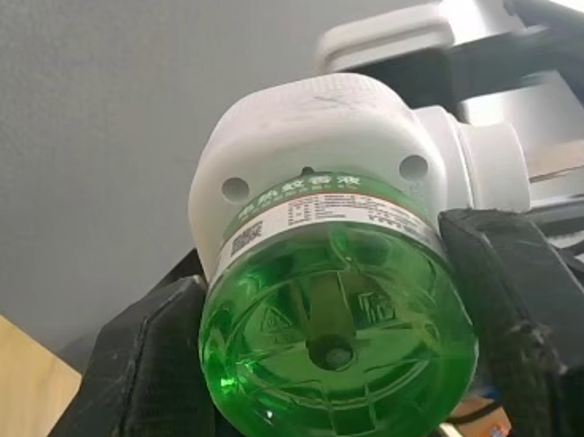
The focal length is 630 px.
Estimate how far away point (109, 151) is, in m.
0.731
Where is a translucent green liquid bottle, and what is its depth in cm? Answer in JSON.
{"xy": [339, 344], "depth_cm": 10.0}
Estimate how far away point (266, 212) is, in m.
0.103
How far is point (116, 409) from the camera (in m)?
0.070
